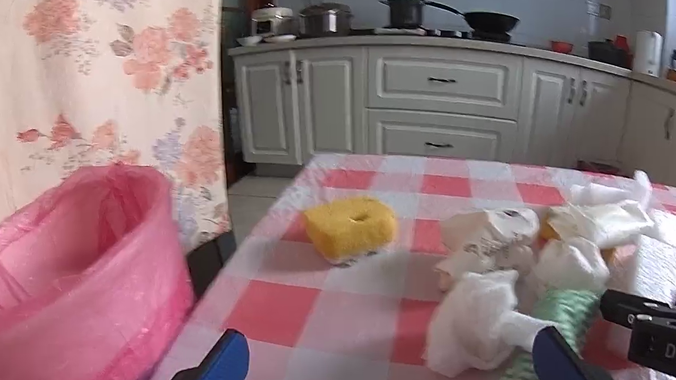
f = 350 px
<question>Point to a crumpled white tissue, then give the depth in cm.</question>
<answer>column 473, row 322, 17 cm</answer>
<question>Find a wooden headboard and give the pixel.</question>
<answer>Not found.</answer>
